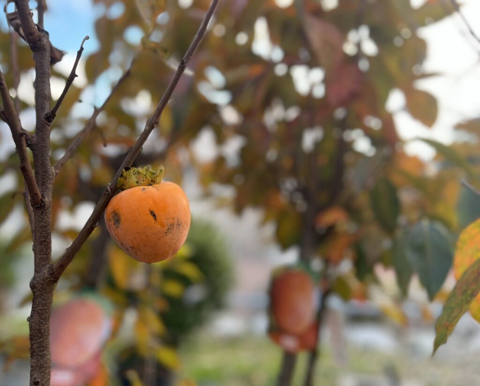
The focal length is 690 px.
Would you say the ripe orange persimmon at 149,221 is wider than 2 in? Yep
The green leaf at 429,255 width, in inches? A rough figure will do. About 2 in
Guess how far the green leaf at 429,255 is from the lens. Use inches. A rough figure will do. About 36 in
